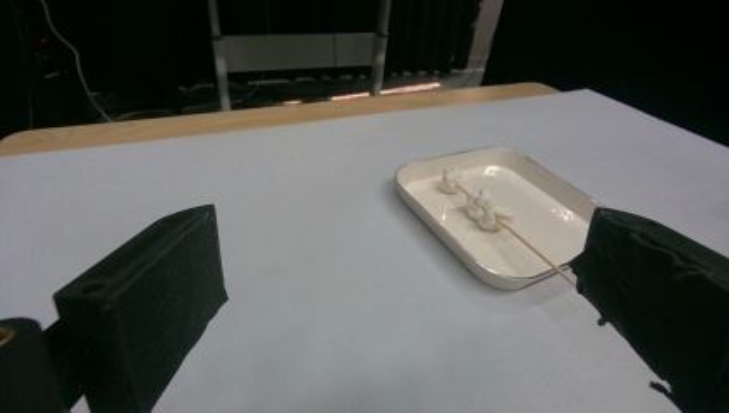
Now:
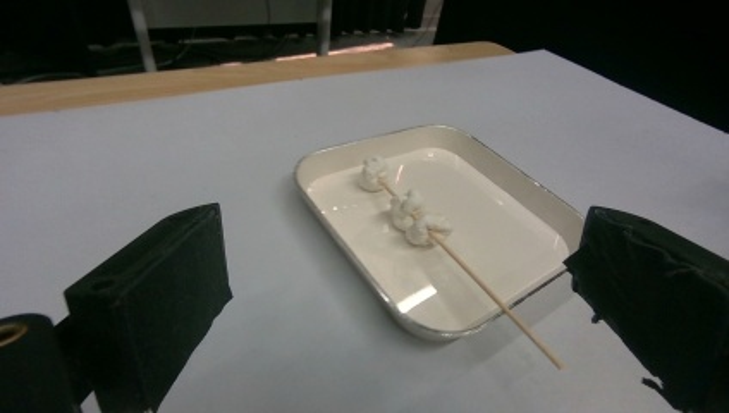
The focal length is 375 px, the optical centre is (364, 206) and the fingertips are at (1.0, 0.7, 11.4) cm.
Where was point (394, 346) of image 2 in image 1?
[473, 290]
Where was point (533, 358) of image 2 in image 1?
[577, 305]
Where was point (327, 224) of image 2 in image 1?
[422, 211]
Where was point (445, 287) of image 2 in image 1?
[509, 257]
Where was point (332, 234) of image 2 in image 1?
[425, 219]
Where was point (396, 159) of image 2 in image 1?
[466, 171]
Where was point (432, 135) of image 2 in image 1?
[493, 155]
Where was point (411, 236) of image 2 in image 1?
[482, 223]
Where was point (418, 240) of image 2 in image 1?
[488, 225]
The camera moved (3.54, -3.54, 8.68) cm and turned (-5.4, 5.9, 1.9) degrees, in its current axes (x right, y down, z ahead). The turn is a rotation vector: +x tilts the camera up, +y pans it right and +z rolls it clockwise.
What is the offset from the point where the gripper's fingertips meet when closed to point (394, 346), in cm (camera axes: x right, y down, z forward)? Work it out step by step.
Match in image 1: (473, 290)
Lens distortion: small
Without the rotation = (473, 290) rotated by (5.4, -5.9, -1.9) degrees = (433, 249)
Parallax in y = 249 - 346 = -97 px
Pixels from centre = 249 - 206 = 43 px
Depth = (focal length * move down - pixels from centre * move ahead) / parallax = (375 * (-3.54) - 43 * 8.68) / (-97) = (-1327.5 - 373.24) / (-97) = -1700.74 / (-97) = 17.5 cm
Right of the camera = (x - centre x) * depth / focal length = (394 - 364) * 17.5 / 375 = 1.4 cm
Down from the camera = (y - centre y) * depth / focal length = (346 - 206) * 17.5 / 375 = 6.5 cm
Offset = (right, down, depth) - fingertips = (1.4, 6.5, 17.5) - (1.0, 0.7, 11.4) = (0.4, 5.8, 6.1) cm
Would the fingertips close on that exact spot? no
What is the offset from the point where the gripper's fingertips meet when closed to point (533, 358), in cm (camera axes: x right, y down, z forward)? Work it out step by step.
Match in image 1: (577, 305)
Lens distortion: small
Without the rotation = (577, 305) rotated by (5.4, -5.9, -1.9) degrees = (528, 258)
Parallax in y = 258 - 358 = -100 px
Pixels from centre = 258 - 206 = 52 px
Depth = (focal length * move down - pixels from centre * move ahead) / parallax = (375 * (-3.54) - 52 * 8.68) / (-100) = (-1327.5 - 451.36) / (-100) = -1778.86 / (-100) = 17.8 cm
Right of the camera = (x - centre x) * depth / focal length = (533 - 364) * 17.8 / 375 = 8.0 cm
Down from the camera = (y - centre y) * depth / focal length = (358 - 206) * 17.8 / 375 = 7.2 cm
Offset = (right, down, depth) - fingertips = (8.0, 7.2, 17.8) - (1.0, 0.7, 11.4) = (7.0, 6.5, 6.4) cm
Would the fingertips close on that exact spot? no
